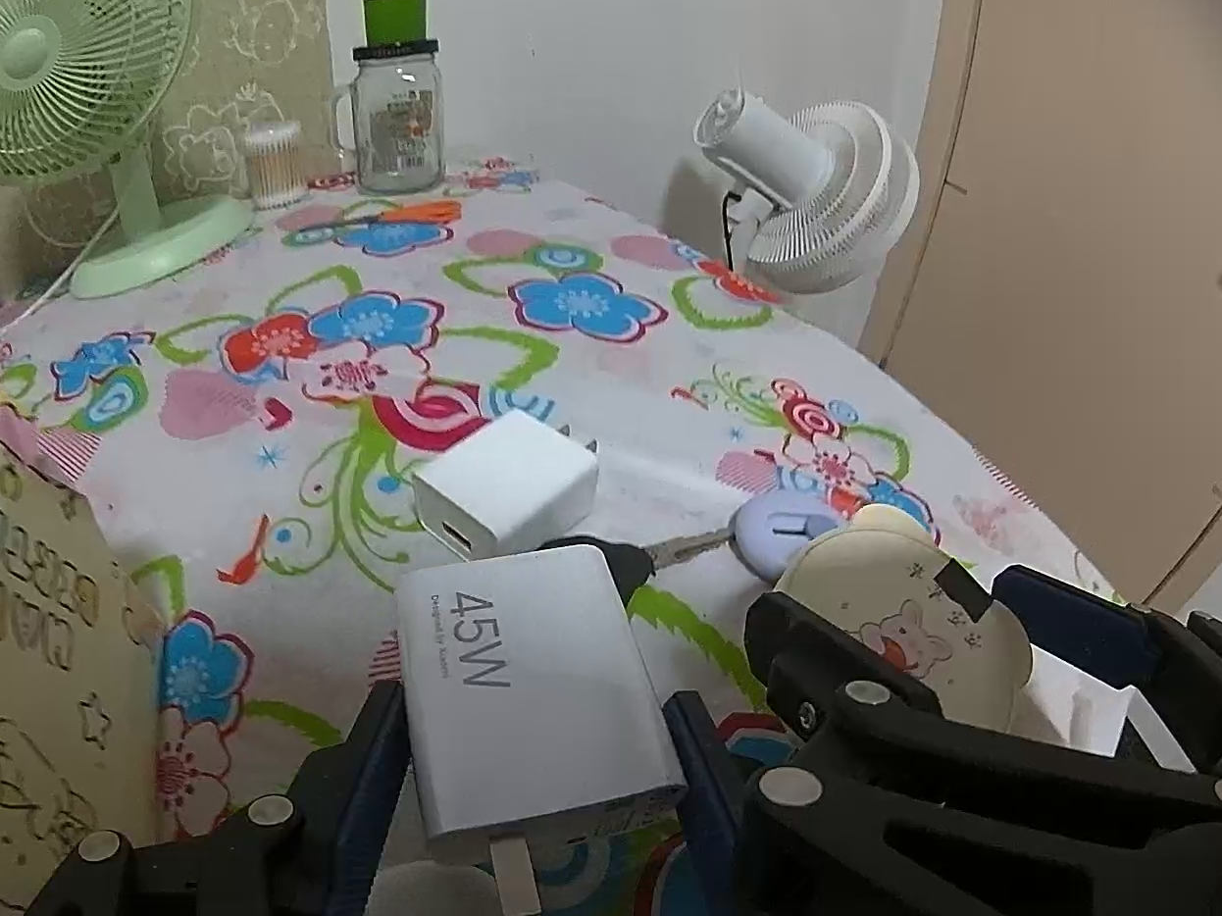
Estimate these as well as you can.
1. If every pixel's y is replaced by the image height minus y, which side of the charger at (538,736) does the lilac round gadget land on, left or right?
Right
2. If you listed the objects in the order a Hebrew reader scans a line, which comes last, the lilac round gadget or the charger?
The charger
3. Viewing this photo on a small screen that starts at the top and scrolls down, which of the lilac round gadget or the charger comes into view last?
The charger
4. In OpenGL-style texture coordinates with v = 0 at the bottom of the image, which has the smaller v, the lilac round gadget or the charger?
The charger
